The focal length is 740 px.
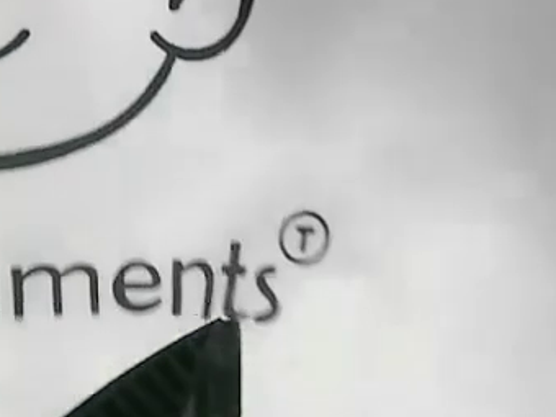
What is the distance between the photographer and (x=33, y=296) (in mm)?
201

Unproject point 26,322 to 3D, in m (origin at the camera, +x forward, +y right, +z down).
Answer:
(0.203, -0.069, 0.031)

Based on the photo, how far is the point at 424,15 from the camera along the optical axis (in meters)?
0.166

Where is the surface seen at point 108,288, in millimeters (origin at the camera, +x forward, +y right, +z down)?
(196, -45, 21)

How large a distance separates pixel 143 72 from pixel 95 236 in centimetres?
4.5

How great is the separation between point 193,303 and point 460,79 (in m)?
0.087

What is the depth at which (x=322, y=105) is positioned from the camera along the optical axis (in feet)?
0.571

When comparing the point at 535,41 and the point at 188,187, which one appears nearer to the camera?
the point at 535,41

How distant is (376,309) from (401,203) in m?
0.028

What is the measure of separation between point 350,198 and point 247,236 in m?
0.028

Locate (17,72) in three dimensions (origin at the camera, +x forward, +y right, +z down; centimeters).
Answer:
(18.8, -6.5, -3.4)

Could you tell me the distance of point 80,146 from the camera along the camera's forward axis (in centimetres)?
18.8

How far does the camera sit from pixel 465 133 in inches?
6.67

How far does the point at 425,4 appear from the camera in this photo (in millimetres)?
165

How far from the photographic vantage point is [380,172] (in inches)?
6.88

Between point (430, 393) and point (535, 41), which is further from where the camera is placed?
point (430, 393)

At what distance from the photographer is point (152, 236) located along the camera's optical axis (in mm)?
190

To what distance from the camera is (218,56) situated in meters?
0.177

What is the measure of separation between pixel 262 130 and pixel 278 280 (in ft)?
0.125

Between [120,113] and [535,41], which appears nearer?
[535,41]

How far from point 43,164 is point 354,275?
0.277 ft
